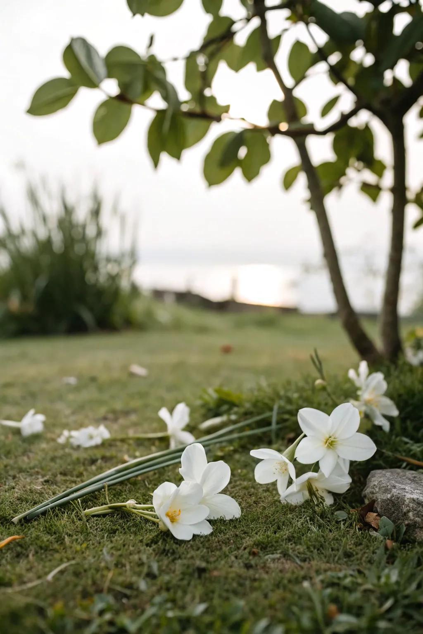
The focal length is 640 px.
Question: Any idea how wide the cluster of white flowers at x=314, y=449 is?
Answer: 9.5 centimeters, roughly.

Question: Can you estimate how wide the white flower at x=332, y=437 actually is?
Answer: Around 5.6 centimeters, I'd say.

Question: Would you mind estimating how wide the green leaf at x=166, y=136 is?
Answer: Somewhere near 3.7 centimeters.

